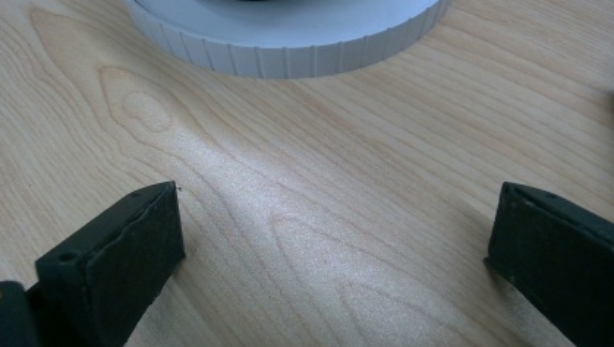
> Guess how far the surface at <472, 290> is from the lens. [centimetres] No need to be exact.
9 cm.
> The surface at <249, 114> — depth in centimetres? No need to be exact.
12 cm.
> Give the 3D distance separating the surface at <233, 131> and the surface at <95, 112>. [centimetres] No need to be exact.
5 cm.
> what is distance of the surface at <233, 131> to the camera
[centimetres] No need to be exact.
12 cm.
